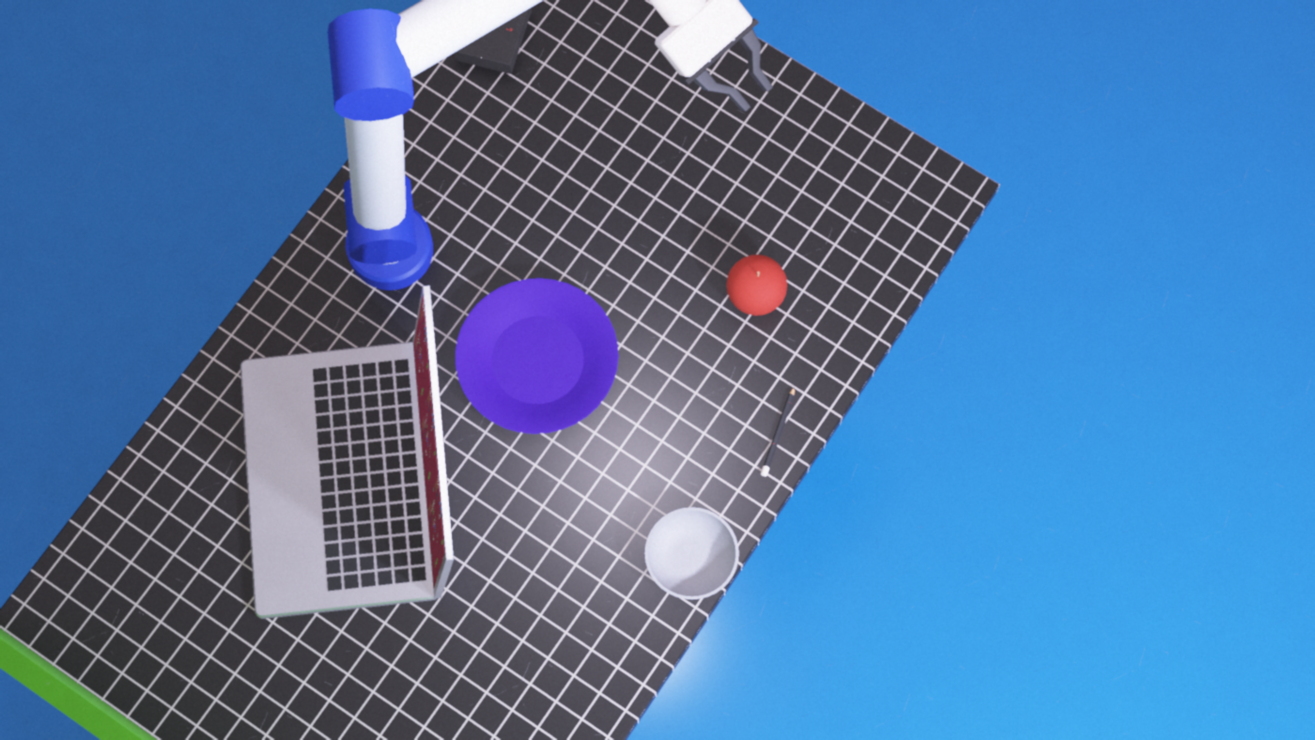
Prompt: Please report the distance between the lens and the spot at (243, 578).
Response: Roughly 2.50 m.

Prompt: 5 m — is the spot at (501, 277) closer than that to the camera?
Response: Yep.

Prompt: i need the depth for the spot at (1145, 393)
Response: The spot at (1145, 393) sits about 3.27 m away.

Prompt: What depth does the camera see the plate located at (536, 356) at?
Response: Approximately 2.58 m.

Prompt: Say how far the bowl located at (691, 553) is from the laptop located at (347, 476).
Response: 0.40 m or so.

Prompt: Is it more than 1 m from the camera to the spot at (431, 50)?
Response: Yep.

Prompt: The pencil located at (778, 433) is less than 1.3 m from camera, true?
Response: Nope.

